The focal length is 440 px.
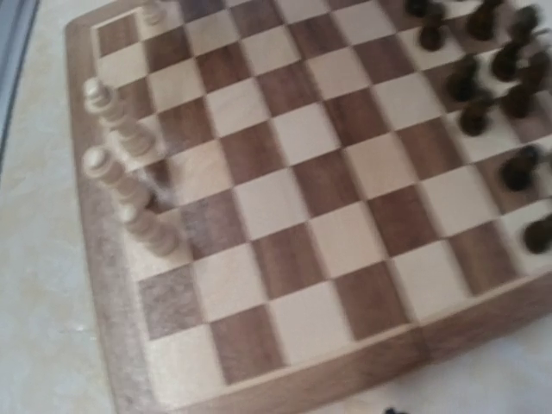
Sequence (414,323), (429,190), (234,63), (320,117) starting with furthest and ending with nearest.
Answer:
(234,63)
(320,117)
(429,190)
(414,323)

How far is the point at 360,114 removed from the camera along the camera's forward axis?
0.226 m

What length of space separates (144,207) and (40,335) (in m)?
0.101

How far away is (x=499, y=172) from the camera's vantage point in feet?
0.674

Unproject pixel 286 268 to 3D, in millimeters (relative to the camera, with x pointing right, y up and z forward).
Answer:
(7, -28, 203)

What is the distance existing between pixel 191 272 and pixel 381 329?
3.64 inches

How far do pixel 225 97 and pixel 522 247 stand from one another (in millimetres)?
173

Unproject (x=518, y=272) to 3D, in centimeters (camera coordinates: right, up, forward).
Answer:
(11.5, -3.1, 18.8)

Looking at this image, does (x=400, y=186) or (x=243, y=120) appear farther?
(x=243, y=120)

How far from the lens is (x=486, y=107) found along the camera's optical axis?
196mm

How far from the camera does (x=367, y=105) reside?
22.8cm

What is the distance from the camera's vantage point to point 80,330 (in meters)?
0.231

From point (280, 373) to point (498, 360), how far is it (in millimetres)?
110

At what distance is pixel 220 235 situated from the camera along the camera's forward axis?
21.3cm

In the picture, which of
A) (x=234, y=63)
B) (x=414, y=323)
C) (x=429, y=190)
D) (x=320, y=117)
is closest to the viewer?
(x=414, y=323)

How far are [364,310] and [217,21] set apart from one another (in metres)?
0.193

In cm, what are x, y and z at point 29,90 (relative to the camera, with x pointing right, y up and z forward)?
(-18.3, 8.8, 30.2)

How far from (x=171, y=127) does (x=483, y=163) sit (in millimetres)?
167

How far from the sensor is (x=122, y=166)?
19.6cm

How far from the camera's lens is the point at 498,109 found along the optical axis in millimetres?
218

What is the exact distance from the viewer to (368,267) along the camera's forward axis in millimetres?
198

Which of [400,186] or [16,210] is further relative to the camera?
[16,210]

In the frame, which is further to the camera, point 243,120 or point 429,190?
point 243,120
